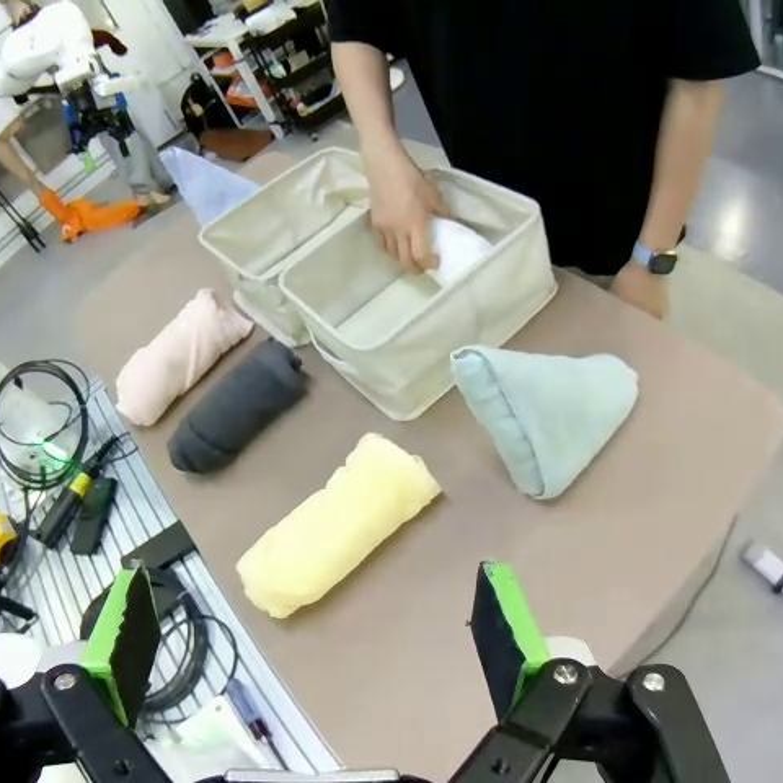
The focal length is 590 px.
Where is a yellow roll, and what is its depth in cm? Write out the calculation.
Pixel: (382, 485)
Opposite edges: (249, 599), (412, 455)
Size in the image = sqrt((412 - 249)^2 + (599 - 455)^2) = 217 px
True size ≈ 22.1 cm
Distance from the camera = focal length * true size / size in the image = 590 * 22.1 / 217 = 60.1 cm
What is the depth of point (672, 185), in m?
0.606
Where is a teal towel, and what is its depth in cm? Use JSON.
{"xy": [550, 411], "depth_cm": 50.3}
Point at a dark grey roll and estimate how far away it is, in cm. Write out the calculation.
Pixel: (263, 384)
Opposite edges: (176, 468), (296, 355)
Size in the image = sqrt((296 - 176)^2 + (468 - 355)^2) = 165 px
True size ≈ 21.5 cm
Distance from the camera = focal length * true size / size in the image = 590 * 21.5 / 165 = 76.9 cm
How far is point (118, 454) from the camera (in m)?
1.102
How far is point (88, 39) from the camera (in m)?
0.876
